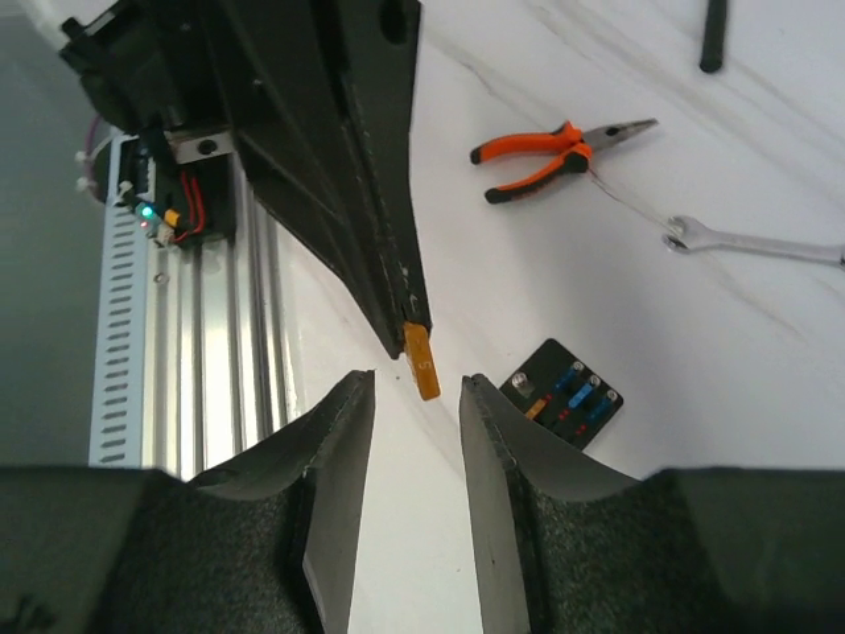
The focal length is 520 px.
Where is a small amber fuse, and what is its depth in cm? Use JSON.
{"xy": [417, 349], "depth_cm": 14.7}
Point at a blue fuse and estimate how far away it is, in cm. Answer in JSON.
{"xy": [594, 382], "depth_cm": 36.3}
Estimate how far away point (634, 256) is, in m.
0.41
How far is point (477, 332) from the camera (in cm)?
39.6
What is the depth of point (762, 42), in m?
0.48
